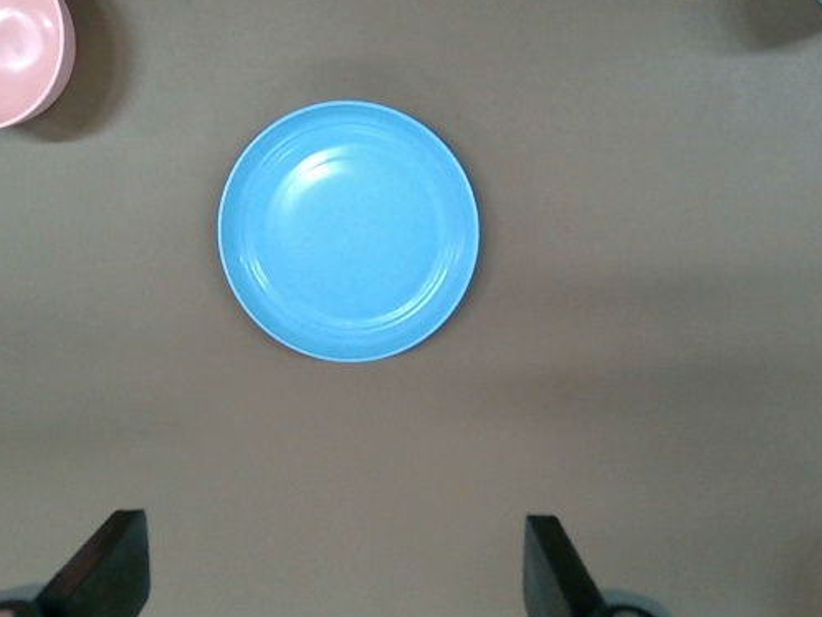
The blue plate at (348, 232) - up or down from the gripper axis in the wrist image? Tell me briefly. In the picture, up.
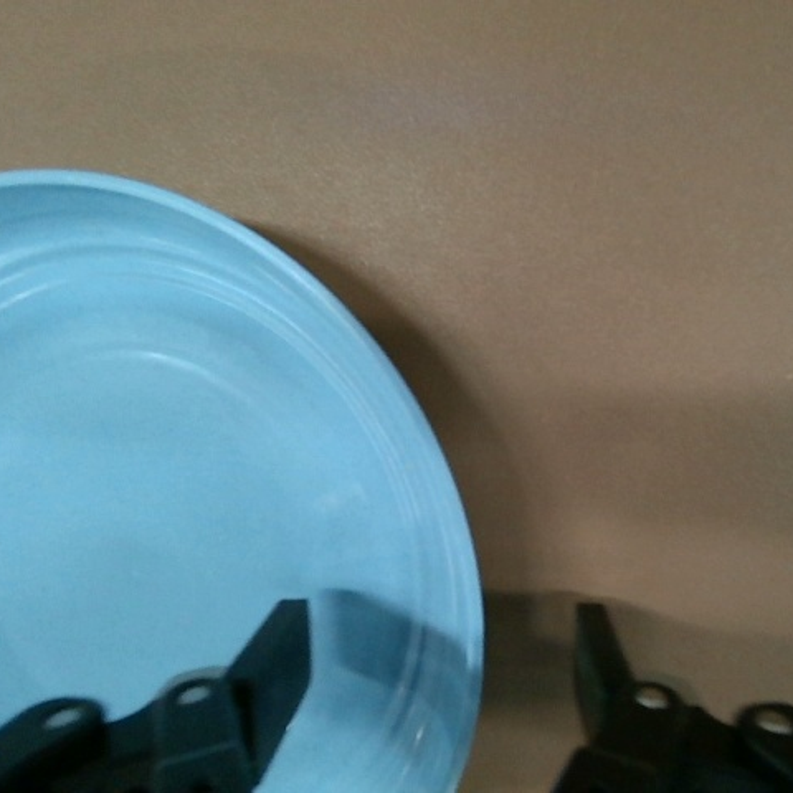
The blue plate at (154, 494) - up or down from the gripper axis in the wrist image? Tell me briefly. In the picture, up.
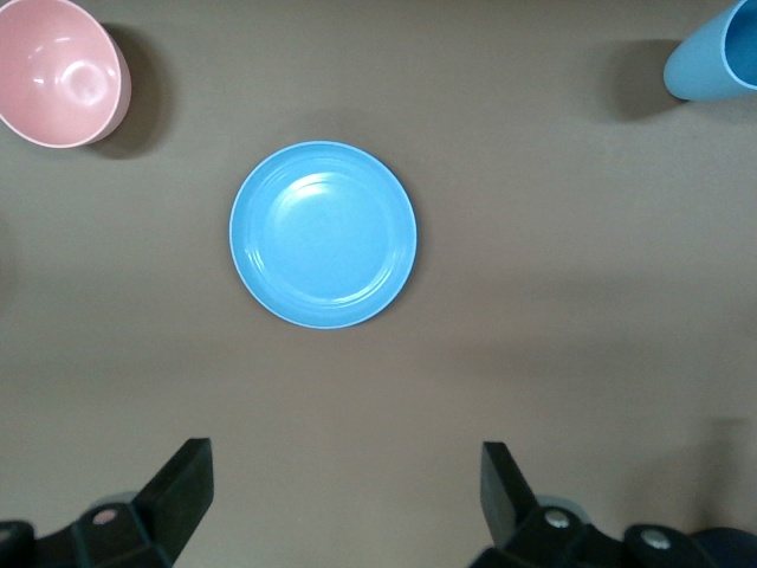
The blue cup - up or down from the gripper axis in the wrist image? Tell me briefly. In the picture, up.
